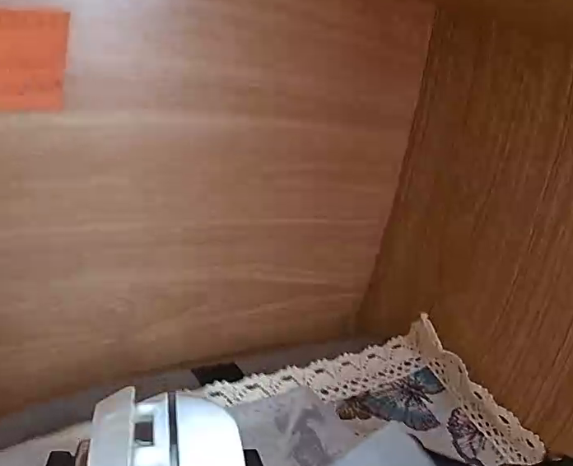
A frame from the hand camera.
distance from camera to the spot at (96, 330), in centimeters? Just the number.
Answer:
35.0
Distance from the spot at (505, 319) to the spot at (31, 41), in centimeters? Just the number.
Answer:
39.8
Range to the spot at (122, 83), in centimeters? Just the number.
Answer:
29.7
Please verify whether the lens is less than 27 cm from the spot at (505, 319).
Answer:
no
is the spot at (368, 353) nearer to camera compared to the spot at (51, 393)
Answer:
no
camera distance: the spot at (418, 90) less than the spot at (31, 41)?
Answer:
no
